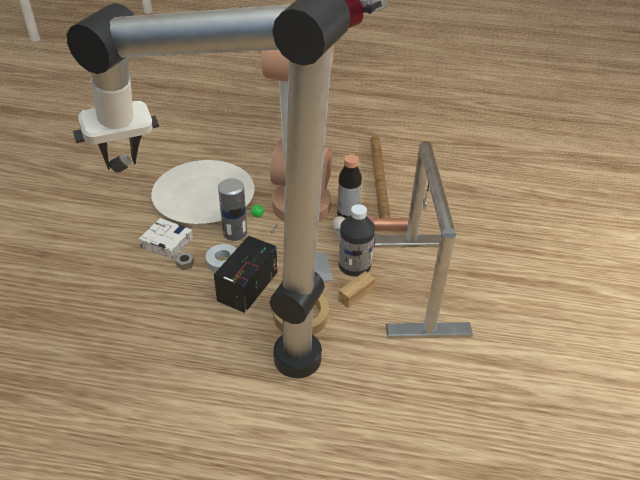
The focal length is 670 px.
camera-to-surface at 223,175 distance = 5.2 ft
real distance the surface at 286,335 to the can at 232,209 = 1.1 ft
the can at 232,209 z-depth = 4.5 ft
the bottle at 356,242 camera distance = 4.2 ft
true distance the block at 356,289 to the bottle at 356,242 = 0.3 ft
